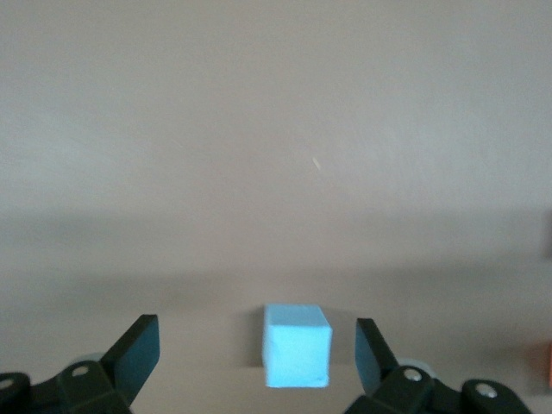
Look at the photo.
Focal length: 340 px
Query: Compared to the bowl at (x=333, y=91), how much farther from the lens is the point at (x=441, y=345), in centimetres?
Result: The camera can't see the bowl from here.
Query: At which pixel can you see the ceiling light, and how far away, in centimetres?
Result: I can't answer that: there isn't a ceiling light in the photo.
